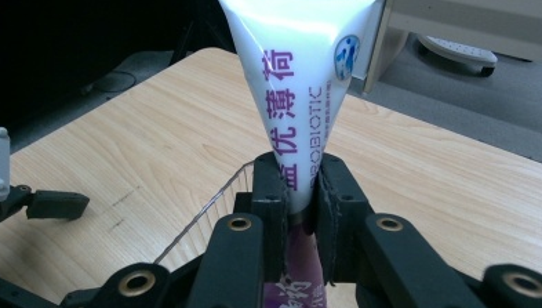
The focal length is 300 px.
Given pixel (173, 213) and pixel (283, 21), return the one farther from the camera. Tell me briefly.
Pixel (173, 213), by depth.
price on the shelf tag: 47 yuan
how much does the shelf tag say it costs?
it says 47 yuan.
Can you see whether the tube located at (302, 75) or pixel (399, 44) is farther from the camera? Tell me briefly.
Pixel (399, 44) lies farther out.
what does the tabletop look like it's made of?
it looks like light wood or a wood-look laminate.
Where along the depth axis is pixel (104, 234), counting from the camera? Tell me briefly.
It's about 258 mm away.
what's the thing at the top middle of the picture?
it's a tube that looks like toothpaste.
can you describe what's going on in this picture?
a black gripper is holding a white and purple tube with chinese writing on it, above a light wooden table. there's a wire rack or basket behind the gripper, and a grey floor beyond the table.
